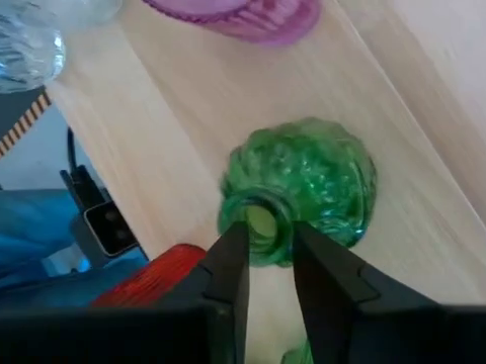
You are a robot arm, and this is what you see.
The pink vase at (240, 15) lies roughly 8.1 centimetres from the fingertips.
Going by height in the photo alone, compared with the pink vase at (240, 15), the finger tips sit lower.
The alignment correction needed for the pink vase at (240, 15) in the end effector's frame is 0.9 centimetres left and 7.1 centimetres up.
